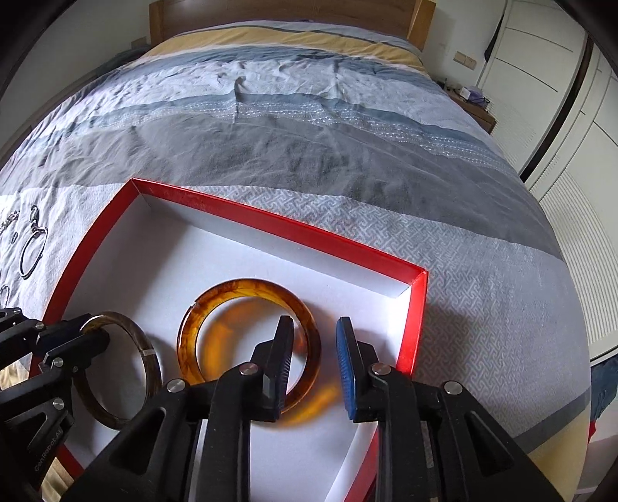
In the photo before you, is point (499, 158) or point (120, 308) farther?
point (499, 158)

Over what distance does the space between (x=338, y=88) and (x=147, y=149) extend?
342 mm

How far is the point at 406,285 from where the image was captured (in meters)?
0.12

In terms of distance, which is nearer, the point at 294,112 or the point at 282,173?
the point at 282,173

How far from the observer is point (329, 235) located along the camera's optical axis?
11.2 centimetres

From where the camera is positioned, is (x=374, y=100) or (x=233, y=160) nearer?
(x=233, y=160)

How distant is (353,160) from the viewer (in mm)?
205

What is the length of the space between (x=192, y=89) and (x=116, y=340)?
471mm

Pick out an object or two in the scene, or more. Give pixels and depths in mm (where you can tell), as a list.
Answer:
- wooden headboard (290,9)
- bedside table (477,104): 959 mm
- box floor (231,263): 139 mm
- amber bangle (247,288)

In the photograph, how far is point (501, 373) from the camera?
0.377ft

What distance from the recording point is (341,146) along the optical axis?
21.9cm

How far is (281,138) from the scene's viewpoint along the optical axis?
0.22 metres

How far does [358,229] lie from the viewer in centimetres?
15.9

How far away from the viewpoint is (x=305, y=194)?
17.0 centimetres

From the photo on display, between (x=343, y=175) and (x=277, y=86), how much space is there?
0.29 metres

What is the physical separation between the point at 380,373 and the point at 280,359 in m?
0.04

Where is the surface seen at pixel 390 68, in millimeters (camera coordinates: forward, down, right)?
(623, -716, 279)

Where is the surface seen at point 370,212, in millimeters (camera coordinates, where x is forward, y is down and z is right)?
(169, -37, 41)
